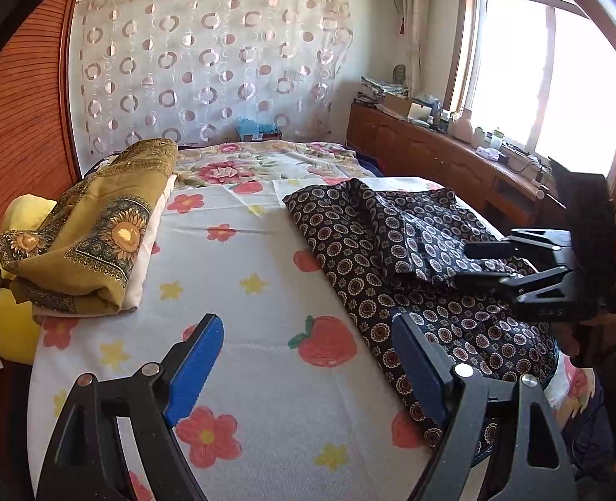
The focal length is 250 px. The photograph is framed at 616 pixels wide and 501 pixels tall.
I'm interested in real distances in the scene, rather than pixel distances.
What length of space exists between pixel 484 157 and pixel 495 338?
147.7cm

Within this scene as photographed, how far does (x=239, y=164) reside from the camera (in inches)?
40.08

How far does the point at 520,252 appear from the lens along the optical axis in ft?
0.702

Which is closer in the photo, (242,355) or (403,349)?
(403,349)

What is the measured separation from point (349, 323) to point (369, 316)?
2.0cm

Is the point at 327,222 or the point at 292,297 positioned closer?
the point at 292,297

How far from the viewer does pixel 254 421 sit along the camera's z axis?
13.7 cm

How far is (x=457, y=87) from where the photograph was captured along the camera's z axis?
1.444 meters

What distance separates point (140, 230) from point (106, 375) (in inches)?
5.45

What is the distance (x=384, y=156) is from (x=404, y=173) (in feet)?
0.815

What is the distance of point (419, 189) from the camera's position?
1.446 feet

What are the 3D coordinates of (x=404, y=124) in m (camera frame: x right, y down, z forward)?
(0.693, -0.908, 1.598)

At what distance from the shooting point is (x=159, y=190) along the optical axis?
0.850 ft

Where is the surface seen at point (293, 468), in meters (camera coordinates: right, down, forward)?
(-0.009, 0.133, 0.115)

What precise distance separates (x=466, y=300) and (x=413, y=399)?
0.123 metres

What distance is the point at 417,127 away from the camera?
1.508 metres

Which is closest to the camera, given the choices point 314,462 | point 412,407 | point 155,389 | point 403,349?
point 155,389

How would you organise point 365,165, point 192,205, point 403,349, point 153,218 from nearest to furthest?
point 403,349
point 153,218
point 192,205
point 365,165

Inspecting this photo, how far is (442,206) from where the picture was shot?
36.2 centimetres

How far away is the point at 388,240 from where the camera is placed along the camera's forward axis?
23.4 cm

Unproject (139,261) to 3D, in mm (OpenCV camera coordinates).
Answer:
(-161, 10, 208)

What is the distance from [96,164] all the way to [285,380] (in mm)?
1283

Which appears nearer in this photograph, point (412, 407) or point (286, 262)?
point (412, 407)
